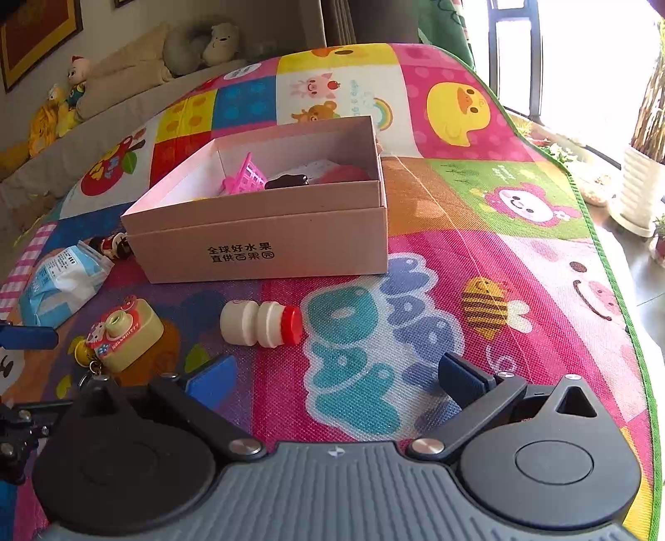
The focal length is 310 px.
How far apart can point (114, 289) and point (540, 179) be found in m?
0.549

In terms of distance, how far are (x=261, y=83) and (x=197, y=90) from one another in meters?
0.129

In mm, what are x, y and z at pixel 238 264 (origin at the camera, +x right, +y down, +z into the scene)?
(-70, -12, 215)

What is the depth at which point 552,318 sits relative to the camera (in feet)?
0.544

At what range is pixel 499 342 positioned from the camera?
0.512 ft

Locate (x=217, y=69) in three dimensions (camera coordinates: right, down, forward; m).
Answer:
(-0.431, -0.767, 0.874)

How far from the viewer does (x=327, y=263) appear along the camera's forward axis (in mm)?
209

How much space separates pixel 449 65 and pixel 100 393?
1.951 feet

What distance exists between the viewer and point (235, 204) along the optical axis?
184 millimetres

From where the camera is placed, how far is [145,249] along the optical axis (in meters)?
0.209

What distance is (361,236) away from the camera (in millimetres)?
193

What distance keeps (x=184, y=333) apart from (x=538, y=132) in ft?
8.574

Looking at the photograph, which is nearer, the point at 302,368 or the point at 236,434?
the point at 236,434

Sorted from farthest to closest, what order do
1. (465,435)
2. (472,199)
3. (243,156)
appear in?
(243,156)
(472,199)
(465,435)

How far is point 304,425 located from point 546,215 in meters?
0.337

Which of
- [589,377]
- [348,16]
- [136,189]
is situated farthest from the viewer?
[348,16]

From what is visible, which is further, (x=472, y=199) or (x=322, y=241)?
(x=472, y=199)

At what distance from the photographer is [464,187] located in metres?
0.336

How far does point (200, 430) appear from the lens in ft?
0.200

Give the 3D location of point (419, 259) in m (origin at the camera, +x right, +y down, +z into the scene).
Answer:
(0.061, -0.016, 0.220)

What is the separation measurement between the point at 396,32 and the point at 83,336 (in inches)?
43.25

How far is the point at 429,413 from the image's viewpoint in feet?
0.441

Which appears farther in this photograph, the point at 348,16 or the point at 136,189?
the point at 348,16
